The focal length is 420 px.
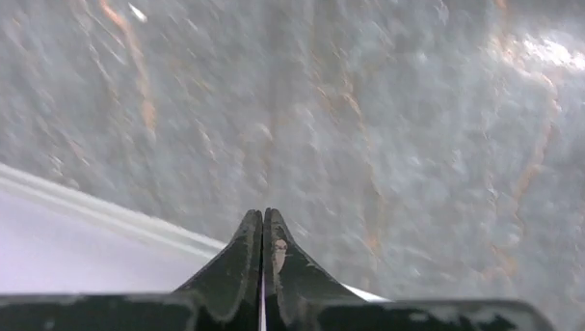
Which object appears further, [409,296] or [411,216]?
[409,296]

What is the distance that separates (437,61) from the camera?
0.872 ft

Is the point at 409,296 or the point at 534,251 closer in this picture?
the point at 534,251

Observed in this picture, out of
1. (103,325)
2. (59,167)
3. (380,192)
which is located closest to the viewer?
(103,325)

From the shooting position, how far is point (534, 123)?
0.27 meters

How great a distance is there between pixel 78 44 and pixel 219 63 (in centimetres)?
12.2

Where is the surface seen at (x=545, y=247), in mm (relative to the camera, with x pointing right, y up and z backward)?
(179, -58, -304)

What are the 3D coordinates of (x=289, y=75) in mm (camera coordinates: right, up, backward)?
(-2, 63, -293)

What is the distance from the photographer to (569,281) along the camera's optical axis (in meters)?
0.31

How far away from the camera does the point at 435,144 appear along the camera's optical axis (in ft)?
0.95

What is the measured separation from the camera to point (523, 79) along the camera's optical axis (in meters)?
0.26

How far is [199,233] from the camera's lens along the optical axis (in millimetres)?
380

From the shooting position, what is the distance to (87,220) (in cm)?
41.1

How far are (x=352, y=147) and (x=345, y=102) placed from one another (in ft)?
0.11

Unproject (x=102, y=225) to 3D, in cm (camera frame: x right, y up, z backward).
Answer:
(-19.2, -6.0, -40.8)

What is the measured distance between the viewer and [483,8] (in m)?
0.25

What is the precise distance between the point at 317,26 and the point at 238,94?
0.08m

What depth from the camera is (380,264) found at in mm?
346

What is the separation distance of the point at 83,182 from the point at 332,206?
9.44 inches

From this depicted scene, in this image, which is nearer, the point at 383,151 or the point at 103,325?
the point at 103,325

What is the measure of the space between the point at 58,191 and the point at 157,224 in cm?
11.1

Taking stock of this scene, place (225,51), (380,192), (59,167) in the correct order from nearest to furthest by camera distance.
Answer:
1. (225,51)
2. (380,192)
3. (59,167)

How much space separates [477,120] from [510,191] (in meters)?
0.06
